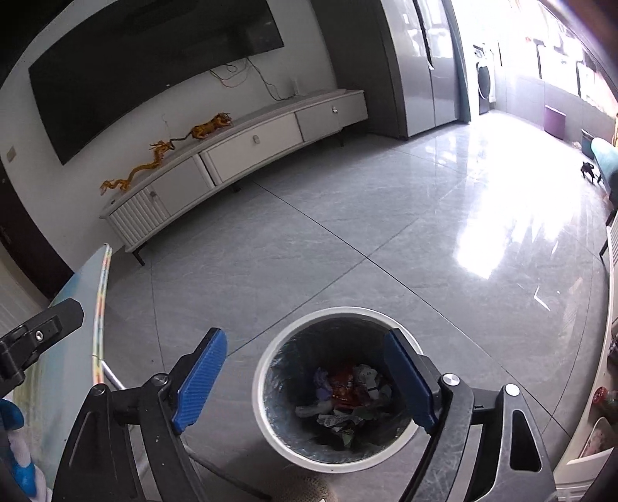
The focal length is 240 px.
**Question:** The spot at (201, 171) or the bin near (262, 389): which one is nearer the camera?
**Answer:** The bin near (262, 389) is closer.

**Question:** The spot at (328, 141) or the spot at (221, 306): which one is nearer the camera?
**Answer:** The spot at (221, 306) is closer.

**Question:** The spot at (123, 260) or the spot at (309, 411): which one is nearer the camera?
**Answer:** The spot at (309, 411) is closer.

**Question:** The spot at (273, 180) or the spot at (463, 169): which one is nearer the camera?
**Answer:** The spot at (463, 169) is closer.

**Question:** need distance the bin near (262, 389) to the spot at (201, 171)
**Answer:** Approximately 118.3 cm.

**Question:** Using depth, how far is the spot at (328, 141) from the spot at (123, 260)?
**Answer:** roughly 175.7 cm

